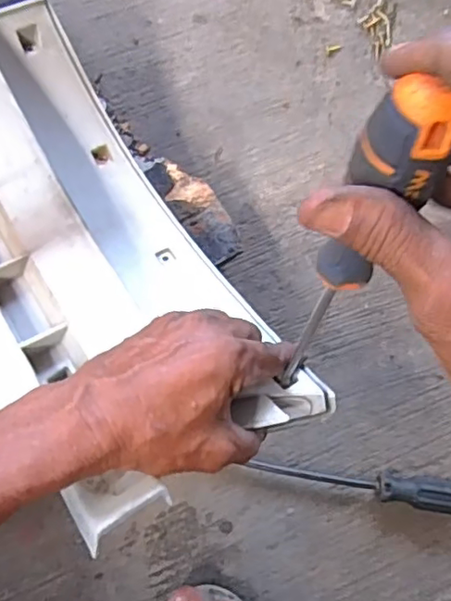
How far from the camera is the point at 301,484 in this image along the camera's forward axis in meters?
0.526

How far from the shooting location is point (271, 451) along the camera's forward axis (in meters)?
0.526

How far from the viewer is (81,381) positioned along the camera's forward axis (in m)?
0.310

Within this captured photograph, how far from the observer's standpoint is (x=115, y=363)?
32.1cm

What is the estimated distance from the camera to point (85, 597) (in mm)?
502

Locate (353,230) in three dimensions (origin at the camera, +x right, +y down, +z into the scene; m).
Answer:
(0.046, -0.025, 0.211)

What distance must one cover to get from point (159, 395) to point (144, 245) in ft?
0.587

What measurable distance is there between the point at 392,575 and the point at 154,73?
51.0 centimetres

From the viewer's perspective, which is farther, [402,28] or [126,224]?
[402,28]

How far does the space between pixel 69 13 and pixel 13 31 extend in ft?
0.499

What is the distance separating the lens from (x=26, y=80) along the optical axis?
0.451 meters

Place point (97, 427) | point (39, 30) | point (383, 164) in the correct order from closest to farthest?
1. point (383, 164)
2. point (97, 427)
3. point (39, 30)

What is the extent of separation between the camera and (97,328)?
39.6 centimetres

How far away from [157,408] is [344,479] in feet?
0.934

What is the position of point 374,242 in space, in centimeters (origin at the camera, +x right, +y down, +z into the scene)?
(5.3, -2.1, 20.7)

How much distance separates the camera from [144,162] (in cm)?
50.4

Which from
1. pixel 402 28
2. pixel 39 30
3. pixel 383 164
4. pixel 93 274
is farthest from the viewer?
pixel 402 28

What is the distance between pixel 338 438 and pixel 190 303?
20.6 cm

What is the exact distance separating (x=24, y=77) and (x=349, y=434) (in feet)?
1.326

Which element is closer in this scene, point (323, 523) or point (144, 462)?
point (144, 462)

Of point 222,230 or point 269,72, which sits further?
point 269,72

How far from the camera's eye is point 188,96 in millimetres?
568

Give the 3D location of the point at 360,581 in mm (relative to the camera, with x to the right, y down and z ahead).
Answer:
(118, 246, 516)
